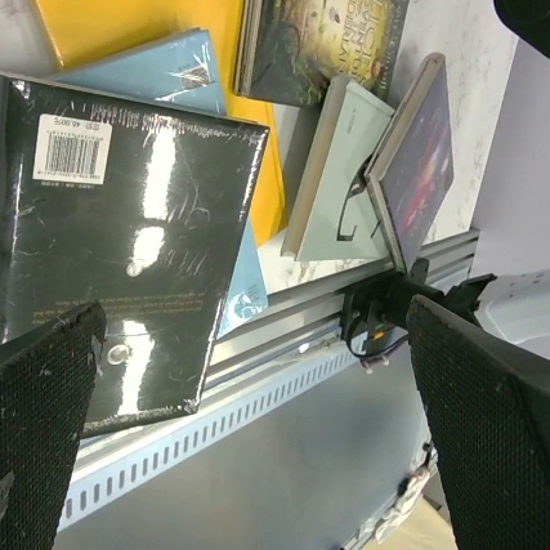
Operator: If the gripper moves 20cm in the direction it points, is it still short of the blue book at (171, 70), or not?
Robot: No
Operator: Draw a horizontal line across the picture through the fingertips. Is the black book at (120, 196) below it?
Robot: No
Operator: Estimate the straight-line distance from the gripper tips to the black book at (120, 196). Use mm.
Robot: 148
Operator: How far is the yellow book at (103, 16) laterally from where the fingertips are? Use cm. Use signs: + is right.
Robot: -8.0
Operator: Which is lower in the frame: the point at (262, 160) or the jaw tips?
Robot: The jaw tips
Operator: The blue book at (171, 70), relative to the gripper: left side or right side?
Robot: left
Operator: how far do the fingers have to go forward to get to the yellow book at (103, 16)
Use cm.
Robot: 18.2
